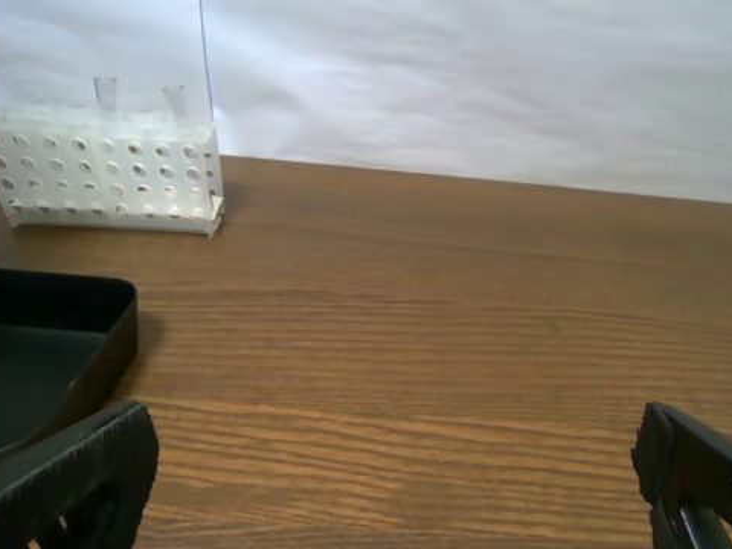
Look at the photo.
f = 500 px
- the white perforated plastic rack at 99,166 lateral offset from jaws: left by 10.2 in
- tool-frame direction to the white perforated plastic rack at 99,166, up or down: down
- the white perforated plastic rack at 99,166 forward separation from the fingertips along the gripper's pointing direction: 13.5 in
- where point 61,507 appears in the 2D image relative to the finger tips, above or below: below
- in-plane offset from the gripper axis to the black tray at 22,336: left by 10.0 in, down by 4.6 in
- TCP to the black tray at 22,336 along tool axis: 7.7 in
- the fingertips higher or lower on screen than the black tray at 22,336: lower
